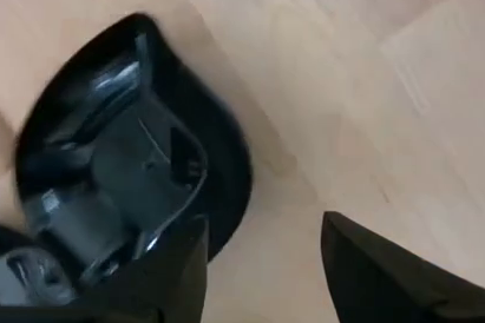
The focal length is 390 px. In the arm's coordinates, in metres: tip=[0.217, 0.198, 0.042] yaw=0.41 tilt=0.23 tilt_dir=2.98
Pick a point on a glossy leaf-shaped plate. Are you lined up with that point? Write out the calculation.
Glossy leaf-shaped plate: pixel (198, 150)
Going straight down, the gripper lands at: (274, 178)
Error right in the image: about -0.028 m
Error up in the image: about 0.012 m
Image right, in the arm's axes = (cos(yaw), sin(yaw)) = (cos(0.41), sin(0.41)) = (0.917, 0.399)
Image up, in the arm's axes = (-sin(yaw), cos(yaw)) = (-0.399, 0.917)
Move = error right * image right + error up * image up = -0.028 * (0.917, 0.399) + 0.012 * (-0.399, 0.917) = (-0.030, 0.000) m
New position = tip + move = (0.217, 0.198) + (-0.030, 0.000) = (0.187, 0.198) m
Length of the move = sqrt((-0.030)^2 + 0.000^2) = 0.030 m
Lined up (within 0.02 m)? 0.030 >= 0.02, so no
